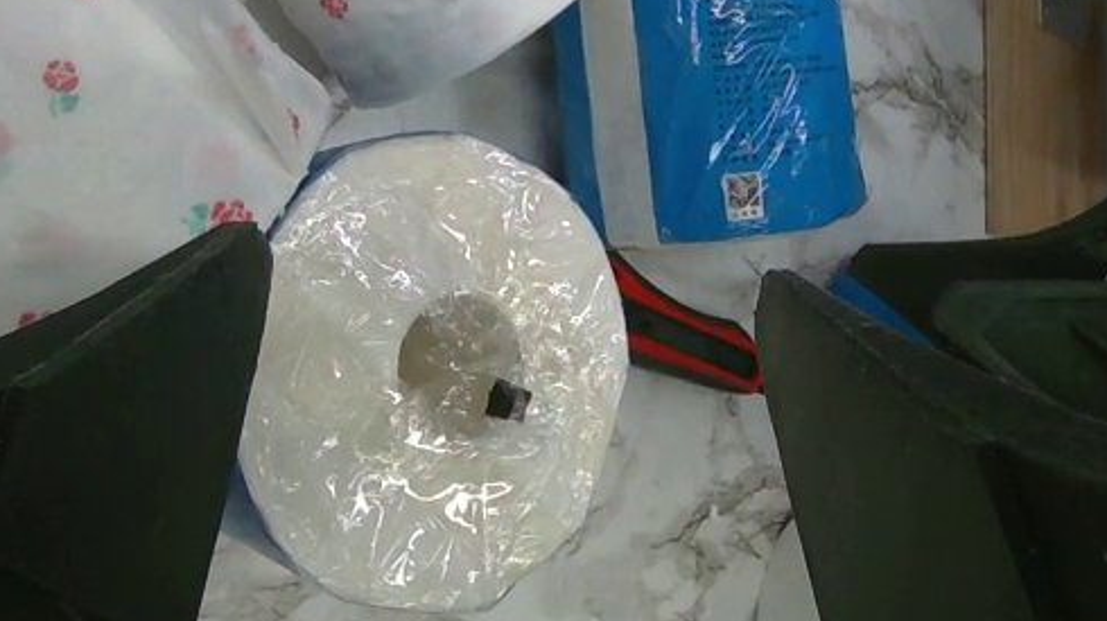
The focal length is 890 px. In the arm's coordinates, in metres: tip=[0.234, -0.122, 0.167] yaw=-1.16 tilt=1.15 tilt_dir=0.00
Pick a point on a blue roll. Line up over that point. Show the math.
Blue roll: at (705, 102)
Going straight down, the gripper lands at: (352, 289)
Error right in the picture ≈ 0.137 m
Error up in the picture ≈ 0.060 m
Picture right, in the arm's axes = (cos(yaw), sin(yaw)) = (cos(-1.16), sin(-1.16)) = (0.399, -0.917)
Picture up, in the arm's axes = (-sin(yaw), cos(yaw)) = (0.917, 0.399)
Move = error right × picture right + error up × picture up = 0.137 × (0.399, -0.917) + 0.060 × (0.917, 0.399) = (0.110, -0.102) m
Goal = tip + move = (0.234, -0.122) + (0.110, -0.102) = (0.344, -0.224) m
Distance to move = √(0.110² + (-0.102)²) = 0.150 m
Lined up already (within 0.02 m)? 0.150 ≥ 0.02, so no
